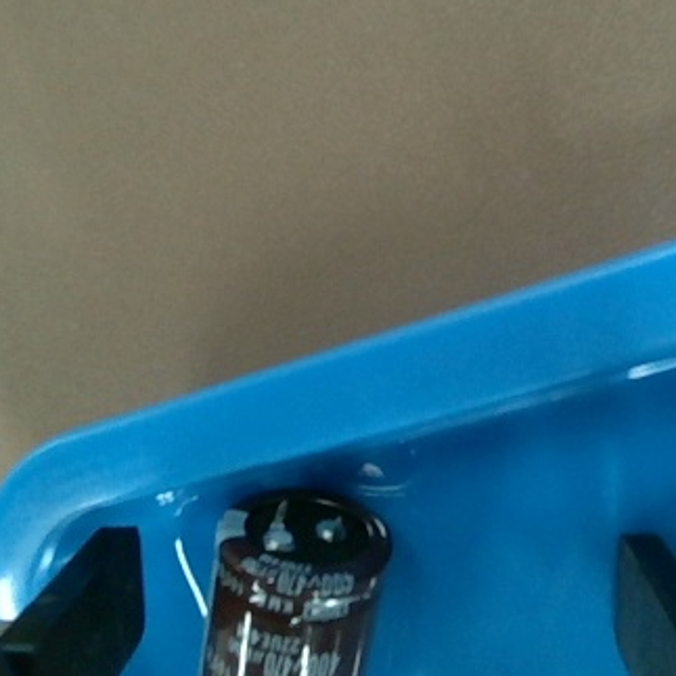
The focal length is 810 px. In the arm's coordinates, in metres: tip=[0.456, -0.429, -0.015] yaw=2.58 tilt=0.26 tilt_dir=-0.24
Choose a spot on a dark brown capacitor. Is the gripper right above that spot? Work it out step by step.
Dark brown capacitor: at (289, 639)
Going straight down, the gripper lands at: (380, 575)
Gap right in the image ≈ -0.003 m
Gap up in the image ≈ 0.010 m (measured in the arm's xy plane; from this camera angle, the point appears below the landing spot)
Image right, in the arm's axes = (cos(yaw), sin(yaw)) = (cos(2.58), sin(2.58)) = (-0.846, 0.533)
Image up, in the arm's axes = (-sin(yaw), cos(yaw)) = (-0.533, -0.846)
Move = gap right * image right + gap up * image up = -0.003 * (-0.846, 0.533) + 0.010 * (-0.533, -0.846) = (-0.003, -0.010) m
Goal = tip + move = (0.456, -0.429) + (-0.003, -0.010) = (0.453, -0.439) m
Length of the move = sqrt((-0.003)^2 + (-0.010)^2) = 0.010 m
Lined up (within 0.02 m)? 0.010 < 0.02, so yes
